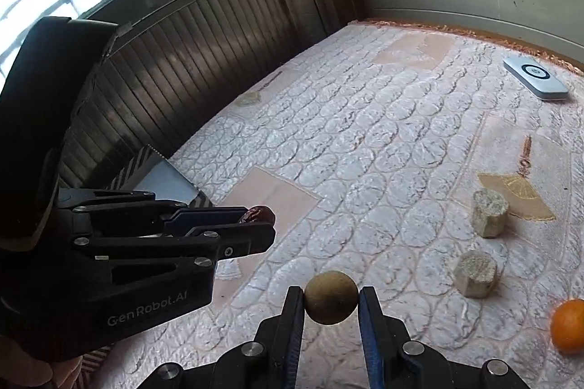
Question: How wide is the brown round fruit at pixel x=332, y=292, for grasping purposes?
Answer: 23 mm

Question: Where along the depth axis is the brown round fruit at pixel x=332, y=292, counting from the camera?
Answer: 112 mm

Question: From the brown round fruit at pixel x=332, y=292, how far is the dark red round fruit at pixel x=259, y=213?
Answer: 85 mm

